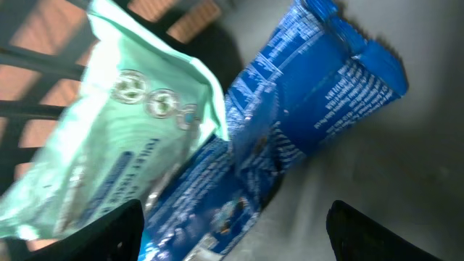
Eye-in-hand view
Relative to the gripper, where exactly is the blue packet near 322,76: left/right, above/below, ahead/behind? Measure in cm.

Right: 3.6 cm, up: 5.1 cm, forward: 2.2 cm.

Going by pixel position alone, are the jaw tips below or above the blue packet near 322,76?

Below.

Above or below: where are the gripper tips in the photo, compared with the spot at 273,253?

Above.

